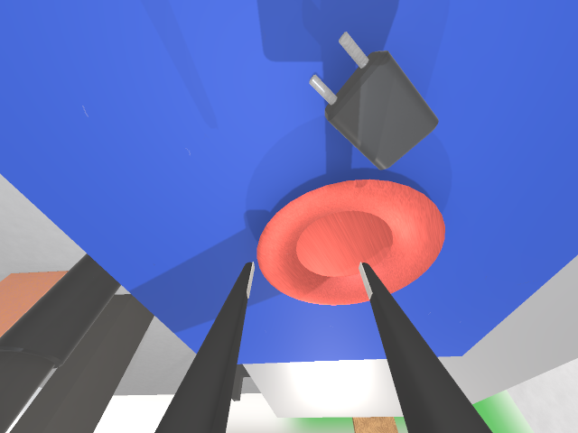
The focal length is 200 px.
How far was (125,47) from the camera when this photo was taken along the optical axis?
3.81 inches

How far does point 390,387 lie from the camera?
0.478 m

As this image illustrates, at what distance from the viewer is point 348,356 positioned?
0.351 meters

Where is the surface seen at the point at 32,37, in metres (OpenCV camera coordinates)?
(-0.119, -0.083, 0.095)

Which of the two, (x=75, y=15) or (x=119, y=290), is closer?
(x=75, y=15)

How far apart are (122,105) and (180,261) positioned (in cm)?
13.3

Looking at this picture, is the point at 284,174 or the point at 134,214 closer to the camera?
the point at 284,174

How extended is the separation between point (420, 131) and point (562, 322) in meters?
0.392

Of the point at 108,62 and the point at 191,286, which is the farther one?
the point at 191,286

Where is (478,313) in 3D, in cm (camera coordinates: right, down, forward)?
(23.8, 12.2, 25.6)

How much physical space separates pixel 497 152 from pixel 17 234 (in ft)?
6.801

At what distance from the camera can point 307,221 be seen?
0.153 m

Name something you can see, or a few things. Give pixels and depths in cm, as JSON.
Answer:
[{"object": "plug", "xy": [377, 107], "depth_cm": 9.4}, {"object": "plate", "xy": [348, 235], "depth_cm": 16.7}]

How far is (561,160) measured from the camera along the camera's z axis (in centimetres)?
13.1

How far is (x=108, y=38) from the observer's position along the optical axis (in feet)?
0.311

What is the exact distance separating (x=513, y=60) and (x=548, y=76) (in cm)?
2.3

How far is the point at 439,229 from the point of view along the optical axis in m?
0.147

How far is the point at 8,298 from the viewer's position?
128.5cm
